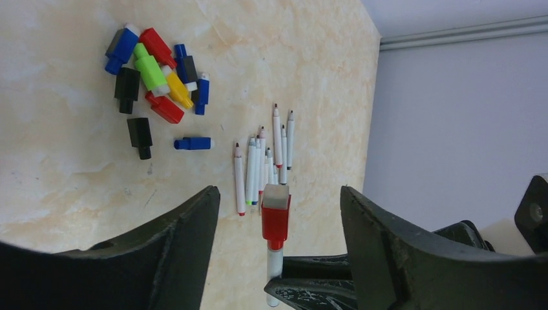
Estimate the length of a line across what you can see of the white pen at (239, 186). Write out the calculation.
Physical span ~ 8.9 cm
Opposite edges: (237, 143), (241, 215)
Apparent span = sqrt((241 - 237)**2 + (215 - 143)**2) = 72 px
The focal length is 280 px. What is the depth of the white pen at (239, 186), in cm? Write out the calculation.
Distance from the camera = focal length * physical span / apparent span = 280 * 8.9 / 72 = 34.6 cm
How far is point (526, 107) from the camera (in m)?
0.610
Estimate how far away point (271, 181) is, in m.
0.376
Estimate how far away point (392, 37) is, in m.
0.766
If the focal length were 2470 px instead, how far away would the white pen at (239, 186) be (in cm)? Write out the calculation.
Distance from the camera = focal length * physical span / apparent span = 2470 * 8.9 / 72 = 305.3 cm
